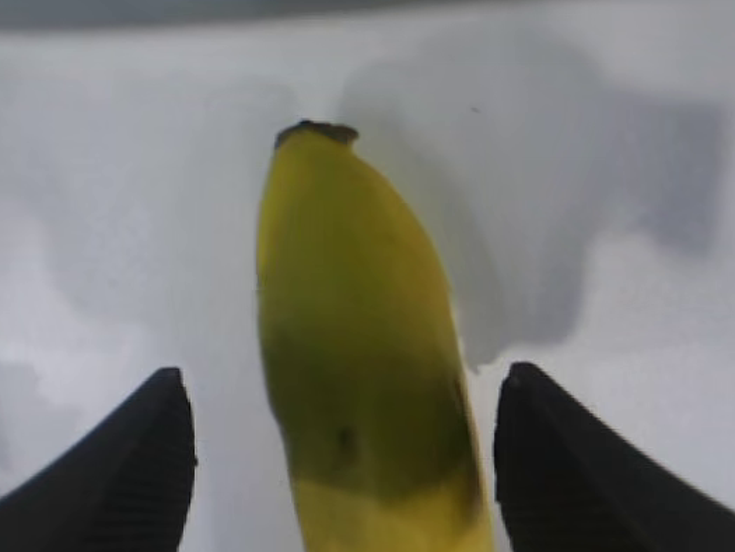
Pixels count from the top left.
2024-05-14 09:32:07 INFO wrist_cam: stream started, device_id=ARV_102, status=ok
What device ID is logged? The logged device ID is ARV_102.
Which object lies further away from the lens, pixel column 538, row 322 or pixel column 321, row 399? pixel column 538, row 322
7 centimetres — is pixel column 18, row 356 closer than that to the camera? (Y/N) N.
Let me know the depth of the banana at column 364, row 408. [cm] 10.7
the depth at pixel column 2, row 304 in cm? 14.6
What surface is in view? It is a plain whitish-grey surface with soft shadows across it.
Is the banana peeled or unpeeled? The banana is unpeeled.
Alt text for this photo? A yellow-green banana lies on a pale surface between two dark gripper fingers.
